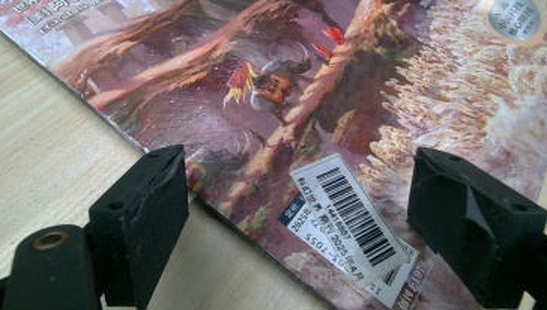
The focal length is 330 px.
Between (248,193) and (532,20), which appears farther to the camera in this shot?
(532,20)

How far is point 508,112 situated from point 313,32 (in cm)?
8.9

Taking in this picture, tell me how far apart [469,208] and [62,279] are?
0.077 meters

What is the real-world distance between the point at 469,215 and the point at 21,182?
12.7 centimetres

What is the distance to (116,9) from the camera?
5.42 inches

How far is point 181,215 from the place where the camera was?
8.2cm

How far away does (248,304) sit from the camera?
92 mm

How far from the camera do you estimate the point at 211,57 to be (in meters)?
0.129

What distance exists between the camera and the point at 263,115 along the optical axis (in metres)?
0.118

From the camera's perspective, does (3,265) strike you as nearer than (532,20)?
Yes

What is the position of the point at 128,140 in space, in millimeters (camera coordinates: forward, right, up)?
(110, -49, 5)

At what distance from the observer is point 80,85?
117 millimetres

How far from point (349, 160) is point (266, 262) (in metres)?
0.044

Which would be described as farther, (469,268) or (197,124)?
(197,124)

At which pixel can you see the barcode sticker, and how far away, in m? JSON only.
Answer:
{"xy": [347, 215], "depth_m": 0.102}

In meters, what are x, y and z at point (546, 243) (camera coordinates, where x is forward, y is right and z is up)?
(0.063, 0.053, -0.017)

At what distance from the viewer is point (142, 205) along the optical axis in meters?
0.064

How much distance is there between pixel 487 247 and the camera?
0.067m
